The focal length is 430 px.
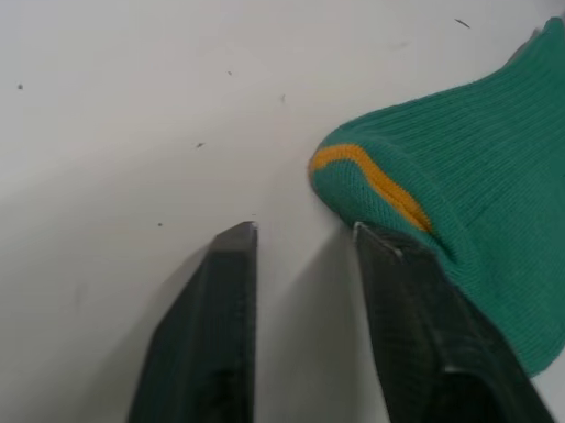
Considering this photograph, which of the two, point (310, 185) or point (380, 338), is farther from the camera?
point (310, 185)

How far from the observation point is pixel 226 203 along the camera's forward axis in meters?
0.107

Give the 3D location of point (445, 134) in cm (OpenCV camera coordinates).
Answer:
(4.9, -2.3, 13.1)

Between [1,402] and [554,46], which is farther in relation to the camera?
[554,46]

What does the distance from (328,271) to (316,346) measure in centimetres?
1.8

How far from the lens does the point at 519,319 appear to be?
0.350 ft

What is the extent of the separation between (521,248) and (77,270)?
11.2 centimetres

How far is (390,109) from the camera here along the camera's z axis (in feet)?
0.422

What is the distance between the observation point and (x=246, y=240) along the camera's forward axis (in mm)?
85

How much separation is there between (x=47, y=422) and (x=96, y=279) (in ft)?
0.089

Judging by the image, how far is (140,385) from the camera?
61mm

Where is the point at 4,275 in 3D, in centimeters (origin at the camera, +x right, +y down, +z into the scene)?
(-5.6, 1.3, 8.5)

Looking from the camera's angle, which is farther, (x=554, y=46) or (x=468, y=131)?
(x=554, y=46)

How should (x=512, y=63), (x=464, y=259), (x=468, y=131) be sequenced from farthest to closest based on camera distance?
(x=512, y=63) > (x=468, y=131) > (x=464, y=259)

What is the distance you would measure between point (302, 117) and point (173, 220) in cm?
5.2

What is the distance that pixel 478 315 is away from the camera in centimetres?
6.6

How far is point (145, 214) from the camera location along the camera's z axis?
10.0cm

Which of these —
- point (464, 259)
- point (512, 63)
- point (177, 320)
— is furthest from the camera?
point (512, 63)

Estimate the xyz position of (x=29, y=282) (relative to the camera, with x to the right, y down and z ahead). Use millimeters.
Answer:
(-51, 14, 86)

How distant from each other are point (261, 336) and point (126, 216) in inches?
1.59

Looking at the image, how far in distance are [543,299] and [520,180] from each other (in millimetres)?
39

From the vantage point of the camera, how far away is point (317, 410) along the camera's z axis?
0.090 meters

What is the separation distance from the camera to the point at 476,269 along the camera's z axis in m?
0.108
